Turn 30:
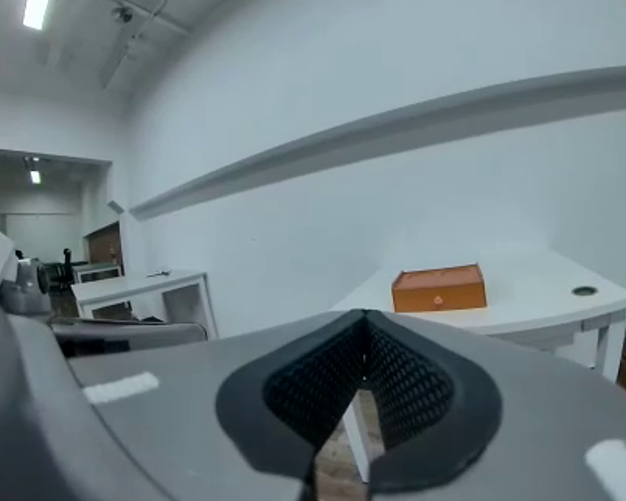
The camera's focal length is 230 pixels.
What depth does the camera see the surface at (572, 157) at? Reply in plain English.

57.1 centimetres or so.

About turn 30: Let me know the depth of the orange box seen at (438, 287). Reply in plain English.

About 54.7 centimetres from the camera.

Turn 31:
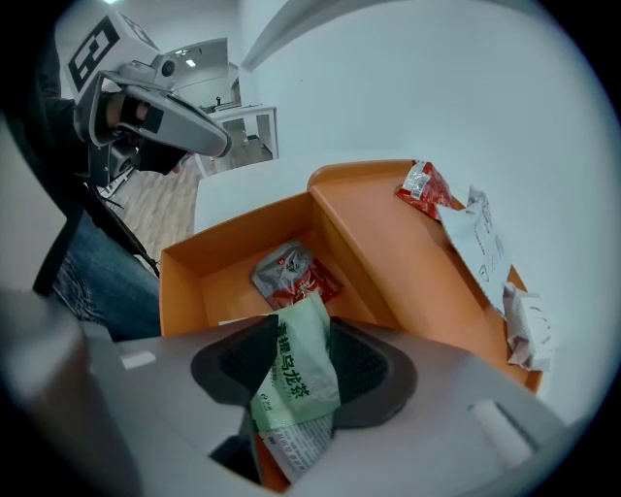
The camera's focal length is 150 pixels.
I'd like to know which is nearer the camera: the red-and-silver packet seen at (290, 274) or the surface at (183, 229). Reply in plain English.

It looks like the red-and-silver packet seen at (290, 274) is nearer.

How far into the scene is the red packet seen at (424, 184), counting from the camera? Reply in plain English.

It's 10.0 centimetres away.

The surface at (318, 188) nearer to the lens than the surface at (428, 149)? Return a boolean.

true

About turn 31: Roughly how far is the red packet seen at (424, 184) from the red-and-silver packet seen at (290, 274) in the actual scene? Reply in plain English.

Just about 14.2 centimetres.

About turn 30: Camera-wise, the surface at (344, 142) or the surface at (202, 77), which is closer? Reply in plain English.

The surface at (344, 142) sits closer.

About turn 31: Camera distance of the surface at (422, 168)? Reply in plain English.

I'd estimate 10.0 centimetres.

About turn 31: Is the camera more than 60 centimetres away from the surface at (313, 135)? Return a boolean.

true

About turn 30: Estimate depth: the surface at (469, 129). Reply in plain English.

It's about 82.1 centimetres away.

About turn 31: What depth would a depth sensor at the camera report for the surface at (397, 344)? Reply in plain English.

That's 5.1 centimetres.

